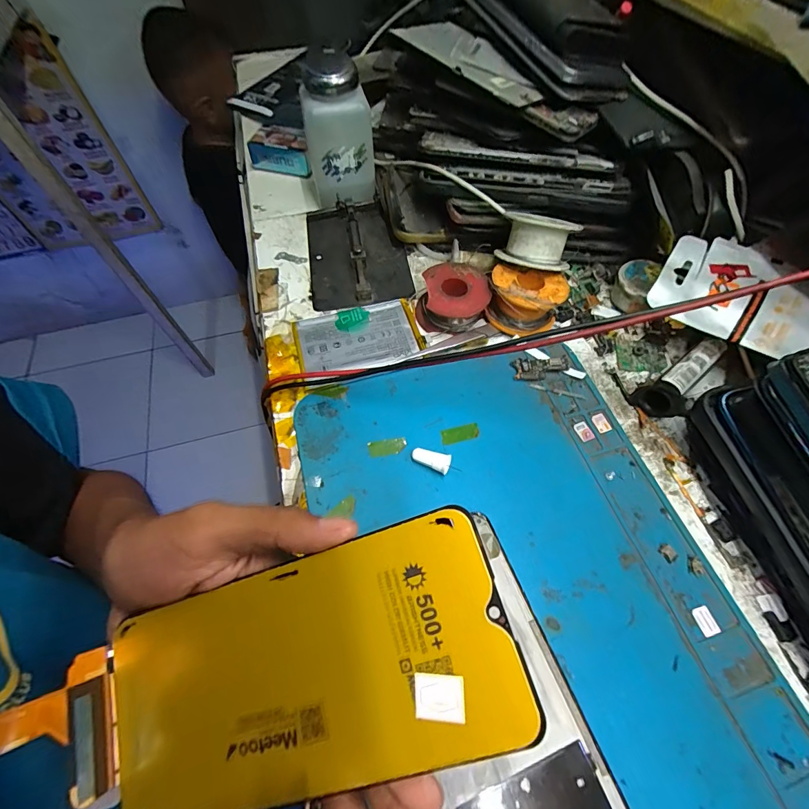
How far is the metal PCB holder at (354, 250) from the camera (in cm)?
32.1
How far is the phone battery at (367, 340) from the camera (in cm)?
28.0
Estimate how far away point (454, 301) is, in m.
0.273
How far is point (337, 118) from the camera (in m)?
0.300
